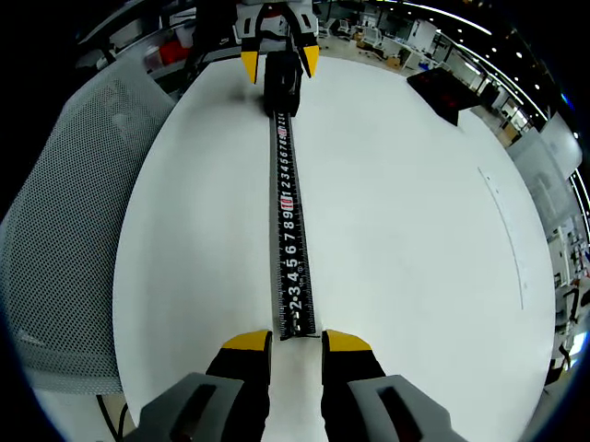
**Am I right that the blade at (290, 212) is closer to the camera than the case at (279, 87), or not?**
Yes.

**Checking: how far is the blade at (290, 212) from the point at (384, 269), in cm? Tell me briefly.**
Around 9.3 centimeters.

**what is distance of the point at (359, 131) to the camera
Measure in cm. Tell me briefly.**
Around 21.7 centimeters.

